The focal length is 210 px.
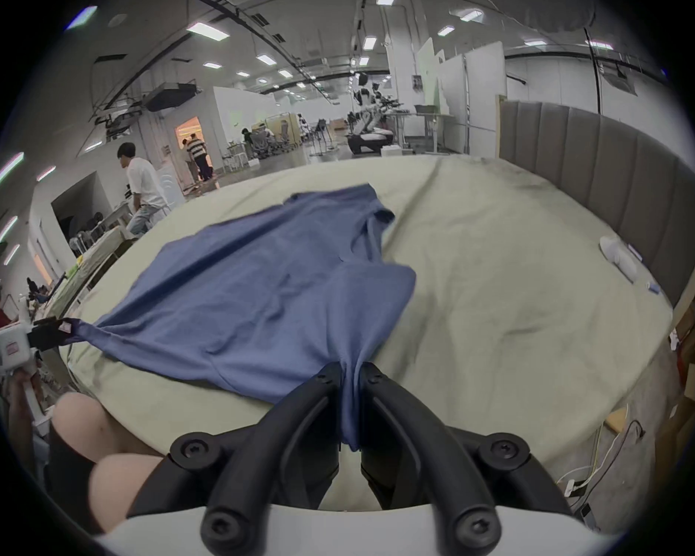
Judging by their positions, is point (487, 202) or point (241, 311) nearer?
point (241, 311)

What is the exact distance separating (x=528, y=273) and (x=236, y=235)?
1.732 feet

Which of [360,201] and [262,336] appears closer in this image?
[262,336]

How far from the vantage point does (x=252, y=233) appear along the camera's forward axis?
393 mm

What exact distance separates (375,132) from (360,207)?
418.7 cm

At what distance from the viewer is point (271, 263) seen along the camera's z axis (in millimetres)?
313

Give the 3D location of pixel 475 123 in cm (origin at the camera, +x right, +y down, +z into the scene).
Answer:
(185.2, -225.4, 214.8)

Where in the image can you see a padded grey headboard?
(596, 162)

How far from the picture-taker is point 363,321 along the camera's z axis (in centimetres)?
15.5

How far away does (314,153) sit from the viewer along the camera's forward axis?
4.514 metres

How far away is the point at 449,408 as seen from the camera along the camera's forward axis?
141 mm

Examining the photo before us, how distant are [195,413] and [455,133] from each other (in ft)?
14.040

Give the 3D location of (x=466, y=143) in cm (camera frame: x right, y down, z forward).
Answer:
(189.5, -215.0, 257.8)

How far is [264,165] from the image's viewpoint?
463.3 centimetres

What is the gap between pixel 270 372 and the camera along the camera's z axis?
13.7cm

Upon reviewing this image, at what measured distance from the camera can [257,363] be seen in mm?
142

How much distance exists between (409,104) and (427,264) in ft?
20.404

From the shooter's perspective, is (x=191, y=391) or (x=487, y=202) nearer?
(x=191, y=391)
